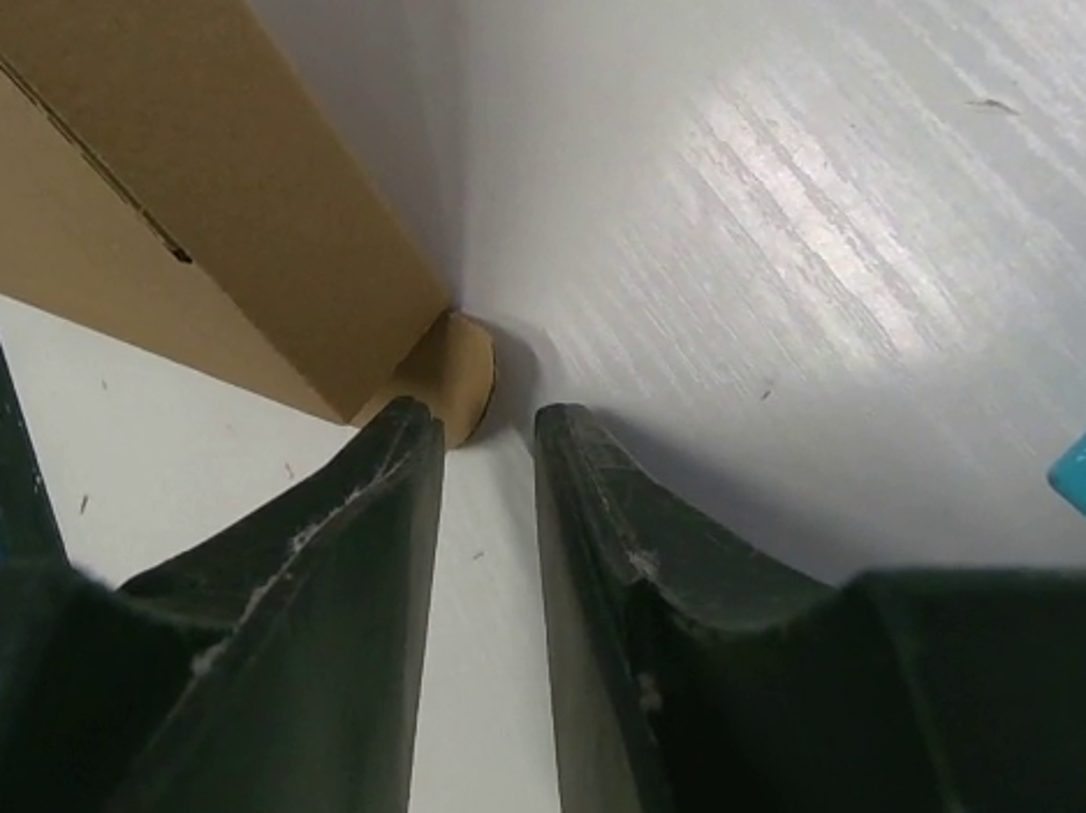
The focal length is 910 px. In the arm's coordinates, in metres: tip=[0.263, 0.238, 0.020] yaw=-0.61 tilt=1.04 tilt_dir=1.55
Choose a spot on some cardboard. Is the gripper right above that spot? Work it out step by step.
Cardboard: pixel (3, 15)
Where the gripper would land: (539, 407)
Error right in the picture: about -0.022 m
Error up in the picture: about 0.057 m
Picture right, in the arm's axes = (cos(yaw), sin(yaw)) = (cos(-0.61), sin(-0.61)) = (0.820, -0.573)
Picture up, in the arm's axes = (-sin(yaw), cos(yaw)) = (0.573, 0.820)
Move = error right * picture right + error up * picture up = -0.022 * (0.820, -0.573) + 0.057 * (0.573, 0.820) = (0.015, 0.059) m
New position = tip + move = (0.263, 0.238) + (0.015, 0.059) = (0.278, 0.297) m
Length of the move = sqrt(0.015^2 + 0.059^2) = 0.061 m
Lined up (within 0.02 m)? 0.061 >= 0.02, so no
